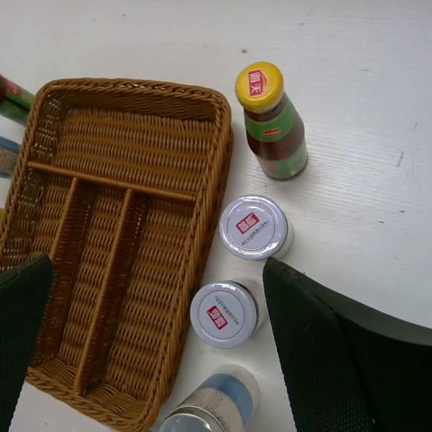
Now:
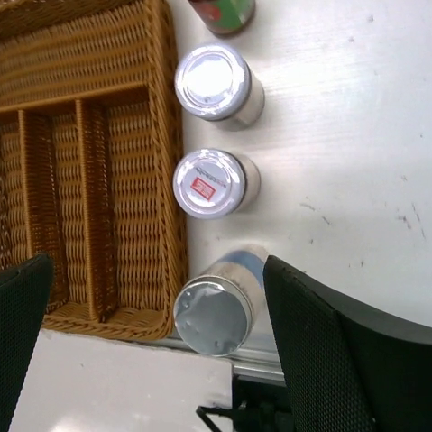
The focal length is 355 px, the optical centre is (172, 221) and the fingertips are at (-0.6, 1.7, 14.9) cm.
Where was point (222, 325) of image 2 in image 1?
out of view
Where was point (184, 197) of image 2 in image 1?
[198, 317]
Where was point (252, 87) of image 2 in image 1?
[286, 240]
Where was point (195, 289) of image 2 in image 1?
[183, 418]
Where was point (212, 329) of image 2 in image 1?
out of view
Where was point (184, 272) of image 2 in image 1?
[173, 374]
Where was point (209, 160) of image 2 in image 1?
[230, 295]
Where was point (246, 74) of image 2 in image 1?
[284, 231]
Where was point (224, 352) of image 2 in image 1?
out of view
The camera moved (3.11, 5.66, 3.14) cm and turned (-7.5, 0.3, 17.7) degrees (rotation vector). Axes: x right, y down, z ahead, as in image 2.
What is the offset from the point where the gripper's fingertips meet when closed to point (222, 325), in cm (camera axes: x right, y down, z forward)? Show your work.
Same point in image 1: out of view, so can't triangulate
Estimated depth ≈ 25.0 cm
Right of the camera = (x − centre x) × depth ÷ focal length = (222 − 172) × 25.0 ÷ 355 = 3.5 cm
Down from the camera = (y − centre y) × depth ÷ focal length = (325 − 221) × 25.0 ÷ 355 = 7.3 cm
From the fingertips = (right, down, depth) − fingertips = (3.5, 7.3, 25.0) − (-0.6, 1.7, 14.9) = (4.1, 5.6, 10.1) cm
Between the fingers? no
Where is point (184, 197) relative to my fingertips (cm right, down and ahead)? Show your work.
Same point in image 1: (198, 317)
Lens distortion: small
Without the rotation = (198, 317) rotated by (7.5, -0.3, -17.7) degrees = (216, 258)
Parallax in y = 258 − 197 = 61 px
Pixels from centre = 258 − 221 = 37 px
Depth = (focal length × move down − pixels from centre × move ahead) ÷ parallax = (355 × 5.66 − 37 × 3.14) ÷ 61 = (2009.3 − 116.18) ÷ 61 = 1893.12 ÷ 61 = 31.0 cm
Right of the camera = (x − centre x) × depth ÷ focal length = (184 − 172) × 31.0 ÷ 355 = 1.0 cm
Down from the camera = (y − centre y) × depth ÷ focal length = (197 − 221) × 31.0 ÷ 355 = -2.1 cm
From the fingertips = (right, down, depth) − fingertips = (1.0, -2.1, 31.0) − (-0.6, 1.7, 14.9) = (1.6, -3.8, 16.1) cm
Between the fingers? no
